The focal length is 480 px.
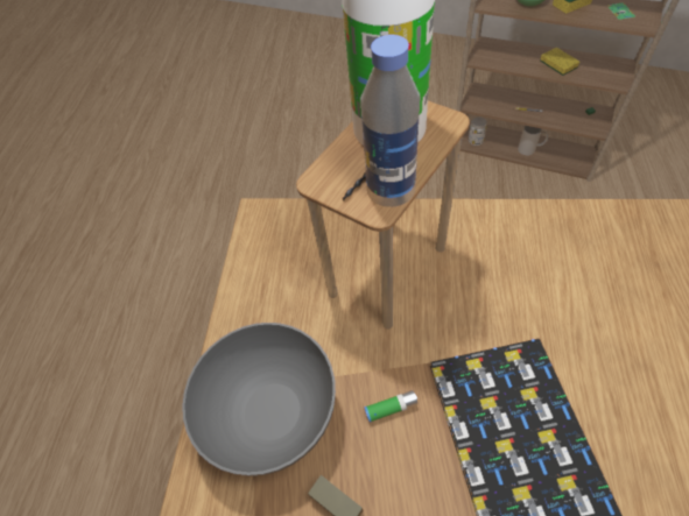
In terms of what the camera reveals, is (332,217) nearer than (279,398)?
No

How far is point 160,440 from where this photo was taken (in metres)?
1.526

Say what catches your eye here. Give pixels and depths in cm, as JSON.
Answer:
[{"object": "bottle", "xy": [391, 124], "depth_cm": 42.5}, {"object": "block", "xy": [336, 502], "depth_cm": 57.1}, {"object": "bowl", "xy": [259, 398], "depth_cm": 67.4}, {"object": "battery", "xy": [391, 405], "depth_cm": 63.7}]

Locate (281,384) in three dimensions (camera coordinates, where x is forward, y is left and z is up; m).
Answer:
(0.683, 0.089, -0.181)

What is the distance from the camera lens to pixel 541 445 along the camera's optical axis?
1.960ft

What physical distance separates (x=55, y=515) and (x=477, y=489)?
1418mm

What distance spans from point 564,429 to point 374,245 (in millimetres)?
388

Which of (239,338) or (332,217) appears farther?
(332,217)

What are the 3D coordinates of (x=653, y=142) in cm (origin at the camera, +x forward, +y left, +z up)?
(206.1, -131.7, 49.1)

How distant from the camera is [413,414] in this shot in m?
0.649

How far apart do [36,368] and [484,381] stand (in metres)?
1.680

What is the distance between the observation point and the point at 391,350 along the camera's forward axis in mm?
704

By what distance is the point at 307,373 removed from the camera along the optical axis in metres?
0.671

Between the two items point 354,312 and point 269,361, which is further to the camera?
point 354,312

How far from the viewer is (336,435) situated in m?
0.642

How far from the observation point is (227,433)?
0.637 m

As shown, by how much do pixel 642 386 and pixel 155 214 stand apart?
190.8 centimetres

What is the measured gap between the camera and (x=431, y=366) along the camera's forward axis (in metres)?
0.667
